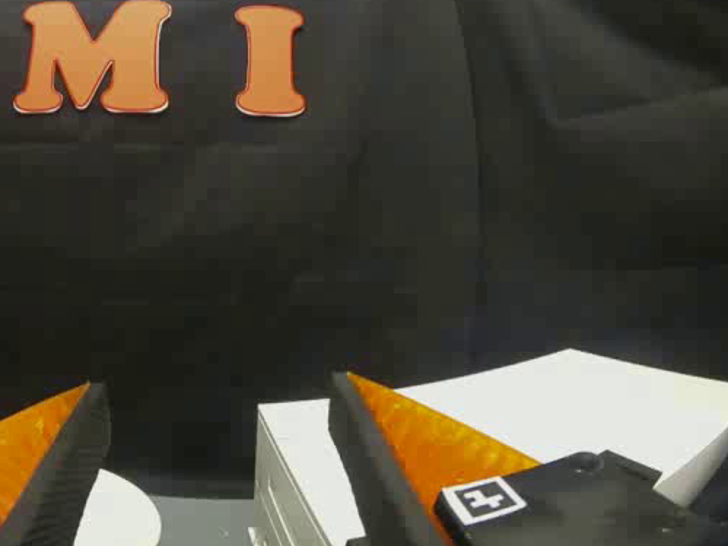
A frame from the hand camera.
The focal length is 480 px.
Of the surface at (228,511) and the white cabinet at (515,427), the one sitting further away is the surface at (228,511).
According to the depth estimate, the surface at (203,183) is 98.2cm from the camera.
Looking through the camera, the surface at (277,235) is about 105.4cm away.
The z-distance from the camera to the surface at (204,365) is 105.4cm.
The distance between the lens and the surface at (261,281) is 106.1cm.
